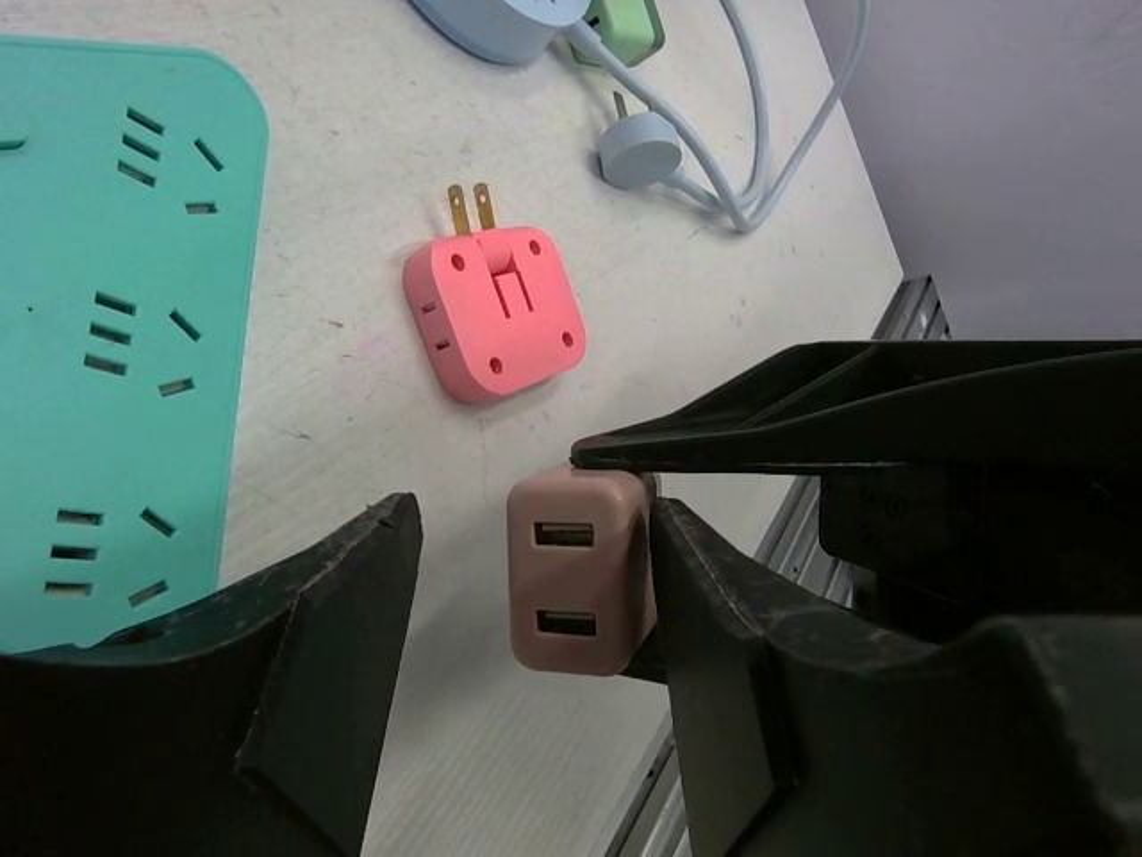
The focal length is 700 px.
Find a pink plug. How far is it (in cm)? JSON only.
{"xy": [489, 295], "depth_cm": 23.6}
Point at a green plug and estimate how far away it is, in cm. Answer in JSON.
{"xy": [628, 43], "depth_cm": 32.3}
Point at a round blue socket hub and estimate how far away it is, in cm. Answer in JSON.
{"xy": [502, 31], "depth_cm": 26.3}
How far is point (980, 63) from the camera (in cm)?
59.5
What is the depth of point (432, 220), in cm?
24.5
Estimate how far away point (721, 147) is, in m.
0.42
